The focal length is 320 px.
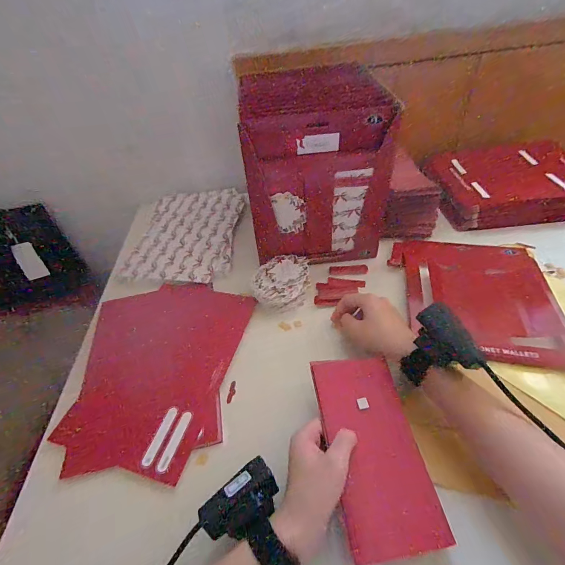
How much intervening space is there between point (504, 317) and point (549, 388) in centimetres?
9.6

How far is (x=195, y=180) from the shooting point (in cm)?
75.0

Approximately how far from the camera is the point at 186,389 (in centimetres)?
41.2

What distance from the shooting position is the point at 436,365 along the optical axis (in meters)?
0.341

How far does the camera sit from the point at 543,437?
277 millimetres

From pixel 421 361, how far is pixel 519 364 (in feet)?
0.460

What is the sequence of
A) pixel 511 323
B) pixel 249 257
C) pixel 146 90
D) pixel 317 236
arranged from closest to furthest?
pixel 511 323 < pixel 317 236 < pixel 249 257 < pixel 146 90

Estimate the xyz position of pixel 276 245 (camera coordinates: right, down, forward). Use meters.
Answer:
(-0.010, -0.059, 0.515)

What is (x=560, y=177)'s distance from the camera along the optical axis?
600mm

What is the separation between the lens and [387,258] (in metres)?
0.554

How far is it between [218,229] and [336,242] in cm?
23.4

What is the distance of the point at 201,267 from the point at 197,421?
25.6 centimetres

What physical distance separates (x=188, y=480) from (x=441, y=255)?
1.589 feet

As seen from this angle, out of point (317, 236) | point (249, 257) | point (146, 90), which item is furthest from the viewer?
point (146, 90)

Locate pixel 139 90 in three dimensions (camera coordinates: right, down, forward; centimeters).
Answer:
(-27.7, -37.2, 62.9)

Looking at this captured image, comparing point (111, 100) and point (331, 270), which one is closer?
point (331, 270)

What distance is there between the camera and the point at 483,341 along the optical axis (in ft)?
1.350

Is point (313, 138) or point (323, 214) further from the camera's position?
point (323, 214)

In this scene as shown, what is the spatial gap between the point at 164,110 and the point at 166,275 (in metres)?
0.367

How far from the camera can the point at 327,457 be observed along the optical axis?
313 mm

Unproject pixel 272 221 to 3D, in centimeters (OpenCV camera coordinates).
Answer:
(-1.5, -9.2, 48.6)

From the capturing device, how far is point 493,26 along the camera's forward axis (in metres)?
0.609

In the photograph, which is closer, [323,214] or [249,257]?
[323,214]
